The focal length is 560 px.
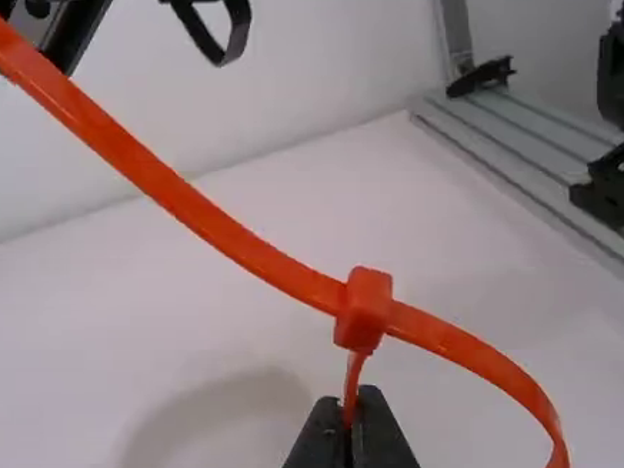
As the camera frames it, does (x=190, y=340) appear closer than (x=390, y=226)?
Yes

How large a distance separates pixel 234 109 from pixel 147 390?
19.04 inches

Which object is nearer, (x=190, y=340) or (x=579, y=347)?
(x=579, y=347)

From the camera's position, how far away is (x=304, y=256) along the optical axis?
0.586m

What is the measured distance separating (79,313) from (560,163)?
526mm

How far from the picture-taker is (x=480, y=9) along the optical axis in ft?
2.583

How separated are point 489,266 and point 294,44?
1.571 ft

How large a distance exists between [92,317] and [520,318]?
1.415 feet

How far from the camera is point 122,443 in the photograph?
0.427 meters

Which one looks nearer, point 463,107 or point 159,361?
point 159,361

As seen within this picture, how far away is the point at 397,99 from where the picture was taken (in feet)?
2.844

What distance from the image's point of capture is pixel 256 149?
87.3 cm

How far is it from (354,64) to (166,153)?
0.315 meters

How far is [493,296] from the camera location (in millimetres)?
447

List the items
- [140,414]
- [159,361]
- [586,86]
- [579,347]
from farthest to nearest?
[586,86] > [159,361] > [140,414] > [579,347]

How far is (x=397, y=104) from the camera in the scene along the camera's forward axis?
2.863ft

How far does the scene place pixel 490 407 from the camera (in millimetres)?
357

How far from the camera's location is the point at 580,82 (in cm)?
88.3

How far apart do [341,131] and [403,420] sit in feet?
1.907

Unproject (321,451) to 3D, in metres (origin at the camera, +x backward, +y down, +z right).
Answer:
(-0.071, 0.028, 0.001)

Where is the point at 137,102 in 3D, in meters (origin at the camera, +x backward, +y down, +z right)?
(-0.813, -0.191, -0.250)

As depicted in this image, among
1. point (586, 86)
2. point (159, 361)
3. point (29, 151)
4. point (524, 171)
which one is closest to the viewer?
point (159, 361)

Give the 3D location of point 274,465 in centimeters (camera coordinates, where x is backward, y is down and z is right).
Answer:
(-36.6, 15.0, -2.4)
